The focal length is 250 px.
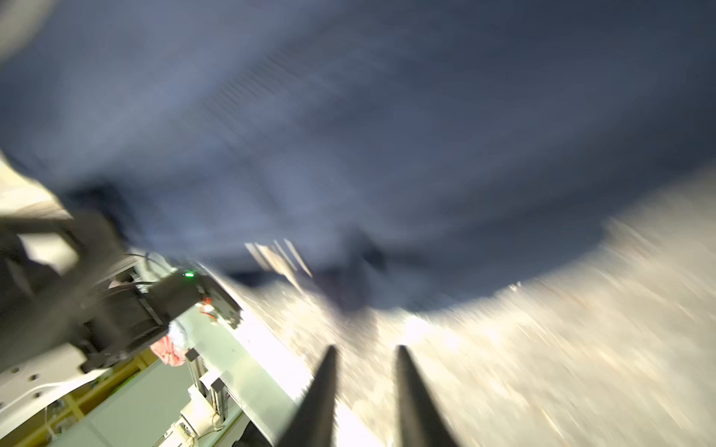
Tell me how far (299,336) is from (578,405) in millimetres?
278

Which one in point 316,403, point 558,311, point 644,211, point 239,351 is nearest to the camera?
point 316,403

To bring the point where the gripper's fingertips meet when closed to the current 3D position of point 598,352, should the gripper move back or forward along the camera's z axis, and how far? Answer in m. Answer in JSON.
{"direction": "forward", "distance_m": 0.036}

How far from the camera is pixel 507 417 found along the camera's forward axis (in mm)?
186

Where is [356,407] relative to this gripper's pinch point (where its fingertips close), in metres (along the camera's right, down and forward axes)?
(-0.005, 0.175, 0.227)

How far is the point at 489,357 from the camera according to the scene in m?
0.172

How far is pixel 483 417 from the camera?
0.655 feet

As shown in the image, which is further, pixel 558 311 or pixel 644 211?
pixel 558 311

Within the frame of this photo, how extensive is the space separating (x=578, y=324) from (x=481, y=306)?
4.7 centimetres

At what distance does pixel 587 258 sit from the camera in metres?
0.115

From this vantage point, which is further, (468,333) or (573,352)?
(468,333)

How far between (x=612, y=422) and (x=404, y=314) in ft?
0.419

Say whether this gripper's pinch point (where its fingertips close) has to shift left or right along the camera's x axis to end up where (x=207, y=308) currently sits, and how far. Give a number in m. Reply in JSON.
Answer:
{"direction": "left", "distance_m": 0.284}

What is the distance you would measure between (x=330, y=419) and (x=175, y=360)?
0.771 metres

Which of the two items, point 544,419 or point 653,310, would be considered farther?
point 544,419

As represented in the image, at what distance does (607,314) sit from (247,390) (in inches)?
29.53

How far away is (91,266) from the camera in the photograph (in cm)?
9.5

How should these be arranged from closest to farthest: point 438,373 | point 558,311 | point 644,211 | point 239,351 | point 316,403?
1. point 316,403
2. point 644,211
3. point 558,311
4. point 438,373
5. point 239,351

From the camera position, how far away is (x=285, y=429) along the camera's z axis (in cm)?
6.2

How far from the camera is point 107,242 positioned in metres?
0.095

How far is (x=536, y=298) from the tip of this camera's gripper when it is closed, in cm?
10.5

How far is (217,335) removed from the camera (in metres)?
0.558

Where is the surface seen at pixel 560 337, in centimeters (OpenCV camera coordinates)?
(11.1, 6.1, 13.9)

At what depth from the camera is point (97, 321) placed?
34.2 centimetres

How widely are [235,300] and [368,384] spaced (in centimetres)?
25.0

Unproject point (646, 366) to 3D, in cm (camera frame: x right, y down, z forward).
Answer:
(13.9, 6.7, 12.2)

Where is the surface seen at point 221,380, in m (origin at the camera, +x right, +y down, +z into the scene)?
(-0.410, 0.444, 0.742)
